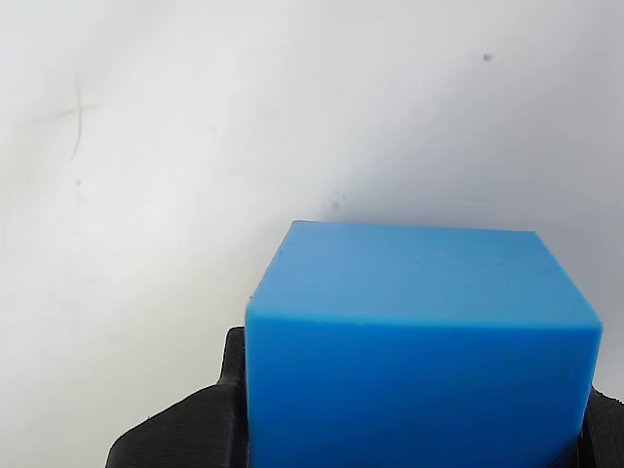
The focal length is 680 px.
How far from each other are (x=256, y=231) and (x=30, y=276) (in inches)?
2.75

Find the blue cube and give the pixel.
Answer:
(419, 341)

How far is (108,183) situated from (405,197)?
76 millimetres

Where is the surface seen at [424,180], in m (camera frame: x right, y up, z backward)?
(0.023, 0.013, -0.161)

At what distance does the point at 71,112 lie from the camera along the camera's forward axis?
163 mm

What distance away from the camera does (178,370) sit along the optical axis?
17.9 centimetres

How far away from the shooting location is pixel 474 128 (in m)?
0.157

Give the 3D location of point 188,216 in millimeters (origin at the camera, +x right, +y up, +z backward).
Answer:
(-36, 5, -167)

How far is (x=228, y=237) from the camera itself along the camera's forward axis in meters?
0.168

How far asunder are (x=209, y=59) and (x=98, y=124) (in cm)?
3.4

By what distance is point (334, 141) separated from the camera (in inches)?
6.32

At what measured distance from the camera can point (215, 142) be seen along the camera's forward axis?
163mm

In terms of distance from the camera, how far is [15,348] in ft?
0.597

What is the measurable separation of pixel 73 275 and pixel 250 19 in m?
0.084

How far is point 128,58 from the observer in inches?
6.24
